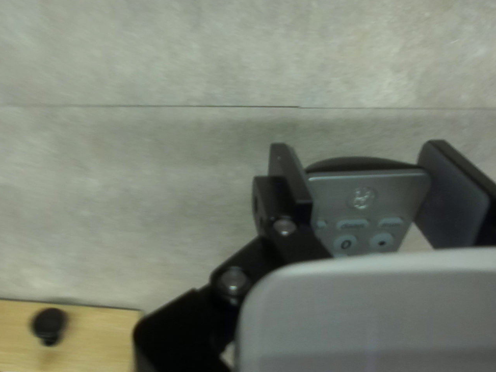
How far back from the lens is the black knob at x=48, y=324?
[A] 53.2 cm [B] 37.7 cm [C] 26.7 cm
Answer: [B]
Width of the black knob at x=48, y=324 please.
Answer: 2.9 cm.
